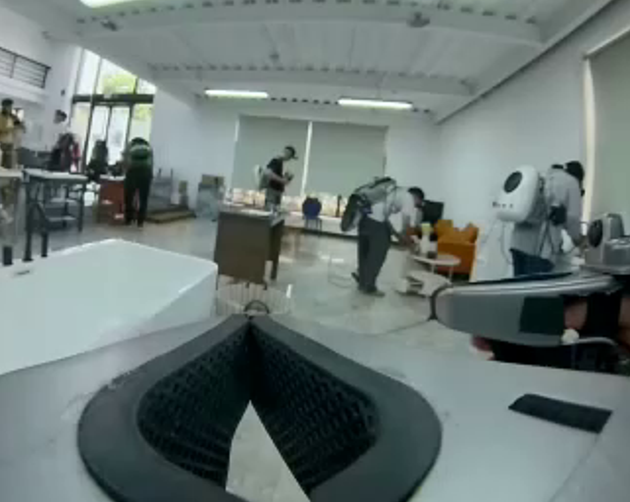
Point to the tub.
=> 20,304
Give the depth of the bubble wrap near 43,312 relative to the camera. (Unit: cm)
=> I'd need a view that shows the bubble wrap, and this one doesn't.
